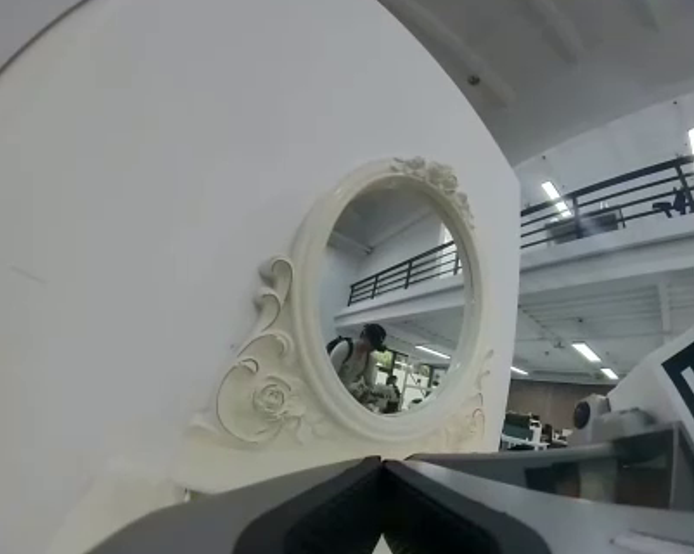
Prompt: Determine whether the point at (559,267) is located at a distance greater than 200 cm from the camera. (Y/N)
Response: Y

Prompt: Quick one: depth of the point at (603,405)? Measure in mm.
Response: ~96 mm

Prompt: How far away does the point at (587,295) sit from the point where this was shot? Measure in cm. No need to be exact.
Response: ~255 cm

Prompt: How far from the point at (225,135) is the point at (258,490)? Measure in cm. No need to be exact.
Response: ~61 cm

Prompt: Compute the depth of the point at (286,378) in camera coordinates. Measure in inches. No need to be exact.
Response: ~16 in

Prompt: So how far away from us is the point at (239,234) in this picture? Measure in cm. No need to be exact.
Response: ~48 cm

